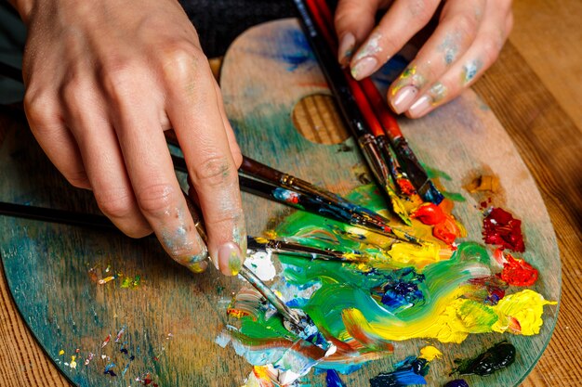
The longest side of the dark blue paint blob located at <488, 360> is approximately 28 millimeters.
For the metal ferrule of brush located at <309, 188>, the width is 5 millimeters.
The 3D distance between the red paintbrush handle located at <381, 109> and the yellow paint located at <456, 319> comes to 128 millimeters.
A gripper closing on the red paintbrush handle located at <381, 109> needs an opening of about 7 millimeters.
In the real world, the longest dimension of the yellow paint located at <456, 319> is about 94 millimeters.
A straight line from the dark blue paint blob located at <488, 360> to the metal ferrule of brush located at <309, 188> would be 118 millimeters long.
